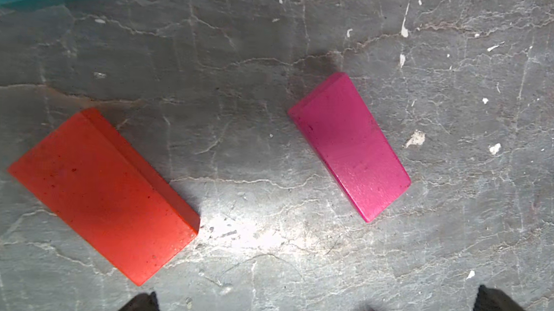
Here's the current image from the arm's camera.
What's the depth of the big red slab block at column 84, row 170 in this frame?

116 mm

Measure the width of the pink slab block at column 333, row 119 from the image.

28 mm

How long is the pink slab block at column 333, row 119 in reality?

61 mm

